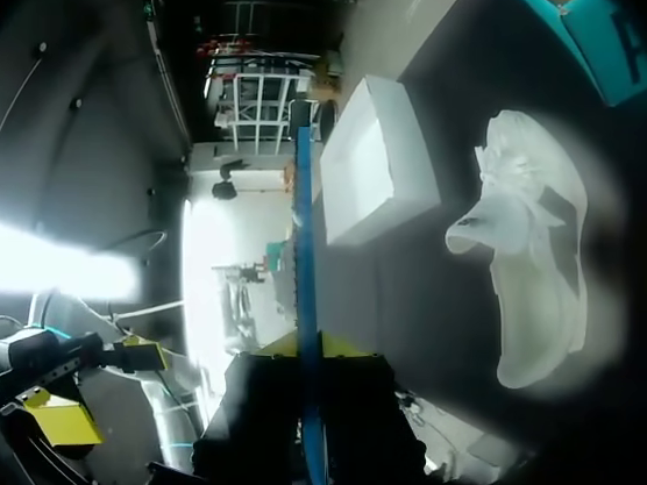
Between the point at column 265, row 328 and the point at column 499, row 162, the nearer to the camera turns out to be the point at column 499, row 162.
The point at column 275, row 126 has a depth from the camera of 4.30 metres.
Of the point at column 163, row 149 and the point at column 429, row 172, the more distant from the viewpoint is the point at column 163, row 149.
